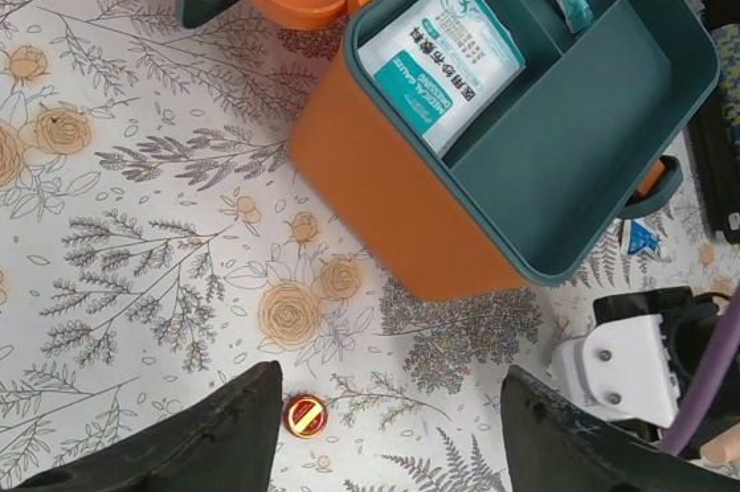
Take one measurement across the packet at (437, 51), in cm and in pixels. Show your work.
Real span ≈ 5.9 cm
Endpoints: (405, 13), (483, 107)
Span in pixels = √((483 − 405)² + (107 − 13)²) = 122 px
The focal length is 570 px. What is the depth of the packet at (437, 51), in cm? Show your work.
Distance = focal length × real span / span in pixels = 570 × 5.9 / 122 = 27.6 cm
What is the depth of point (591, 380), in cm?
26.1
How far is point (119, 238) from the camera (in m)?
0.315
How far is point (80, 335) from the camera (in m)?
0.302
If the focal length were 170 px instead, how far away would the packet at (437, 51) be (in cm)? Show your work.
Distance = focal length × real span / span in pixels = 170 × 5.9 / 122 = 8.2 cm
